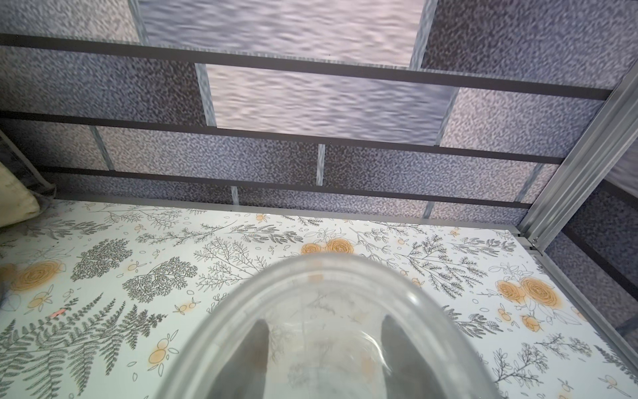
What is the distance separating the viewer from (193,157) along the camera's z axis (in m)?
0.375

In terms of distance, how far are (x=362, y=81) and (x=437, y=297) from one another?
0.282 metres

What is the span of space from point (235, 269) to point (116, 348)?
0.121 meters

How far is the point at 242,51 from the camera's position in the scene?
0.295 meters

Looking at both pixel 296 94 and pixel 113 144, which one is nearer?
pixel 296 94

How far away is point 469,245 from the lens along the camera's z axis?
34.8 centimetres

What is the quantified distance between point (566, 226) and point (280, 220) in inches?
19.08

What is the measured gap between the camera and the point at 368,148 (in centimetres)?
36.4

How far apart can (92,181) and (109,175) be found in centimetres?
3.4

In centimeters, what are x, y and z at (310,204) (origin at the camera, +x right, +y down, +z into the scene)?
(-2.2, 0.7, 42.0)

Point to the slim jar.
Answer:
(331, 287)

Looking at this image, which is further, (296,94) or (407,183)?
(407,183)

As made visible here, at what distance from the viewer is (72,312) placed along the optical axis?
0.758 feet

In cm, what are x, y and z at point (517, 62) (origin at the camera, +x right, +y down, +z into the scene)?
(25.8, -17.2, 29.4)

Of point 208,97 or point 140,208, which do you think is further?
point 140,208

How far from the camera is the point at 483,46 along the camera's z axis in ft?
0.941

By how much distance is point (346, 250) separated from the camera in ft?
1.062

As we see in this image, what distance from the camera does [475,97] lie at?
320mm
